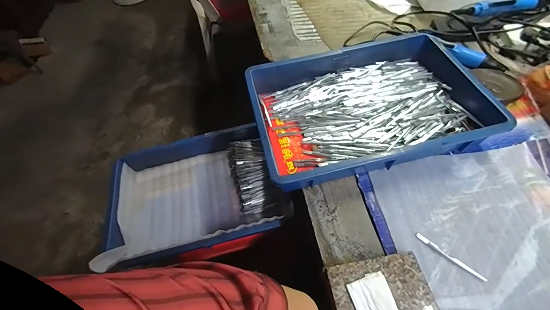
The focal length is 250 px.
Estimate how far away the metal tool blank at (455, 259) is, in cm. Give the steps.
Endpoints: (415, 233), (485, 281)
Real size ~ 13.1 cm
Size in the image = sqrt((485 - 415)**2 + (281 - 233)**2) = 85 px
Distance = focal length * real size / size in the image = 250 * 13.1 / 85 = 38.5 cm
